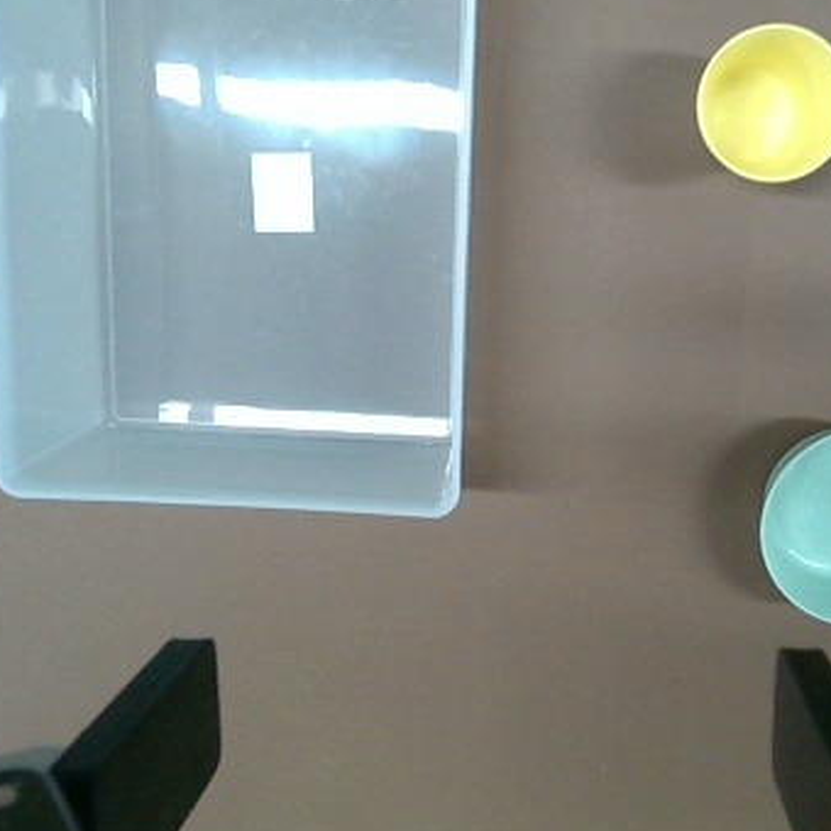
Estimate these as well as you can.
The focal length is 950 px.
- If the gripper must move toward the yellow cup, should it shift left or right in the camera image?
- right
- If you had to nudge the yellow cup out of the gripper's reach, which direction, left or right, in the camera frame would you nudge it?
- right
